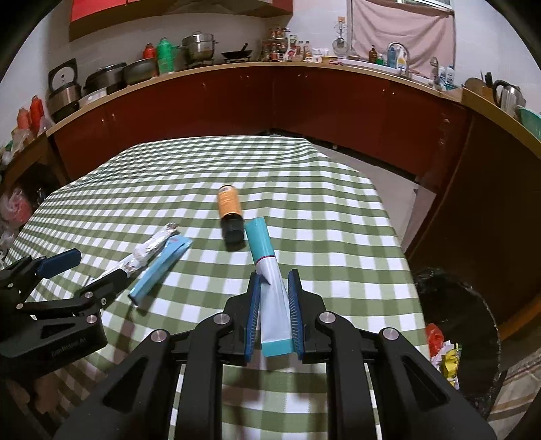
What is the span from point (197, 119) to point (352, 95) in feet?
3.738

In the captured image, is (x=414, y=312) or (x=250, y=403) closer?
(x=250, y=403)

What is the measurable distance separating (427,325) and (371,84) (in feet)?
5.004

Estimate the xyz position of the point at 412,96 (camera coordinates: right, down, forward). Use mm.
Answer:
(937, -896, 964)

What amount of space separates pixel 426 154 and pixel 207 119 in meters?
1.630

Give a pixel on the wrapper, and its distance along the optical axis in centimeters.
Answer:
(148, 252), 16.8 centimeters

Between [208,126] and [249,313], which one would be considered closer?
[249,313]

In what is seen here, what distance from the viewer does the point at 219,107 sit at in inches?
51.67

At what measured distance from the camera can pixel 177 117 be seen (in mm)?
1112

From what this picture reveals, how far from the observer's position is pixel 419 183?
4.266 ft

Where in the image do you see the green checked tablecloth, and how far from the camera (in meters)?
(321, 216), 0.207 meters

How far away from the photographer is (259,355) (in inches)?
4.58

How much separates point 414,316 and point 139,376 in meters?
0.176

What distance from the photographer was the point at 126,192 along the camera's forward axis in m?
0.270

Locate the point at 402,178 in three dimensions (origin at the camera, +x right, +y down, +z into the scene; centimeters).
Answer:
(101.7, -39.5, 139.4)

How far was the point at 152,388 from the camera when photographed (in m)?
0.040

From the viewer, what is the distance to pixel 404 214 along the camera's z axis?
1.110 metres

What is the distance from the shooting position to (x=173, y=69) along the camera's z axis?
1067 mm

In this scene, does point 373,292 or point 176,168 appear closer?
point 373,292

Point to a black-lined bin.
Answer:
[453,325]
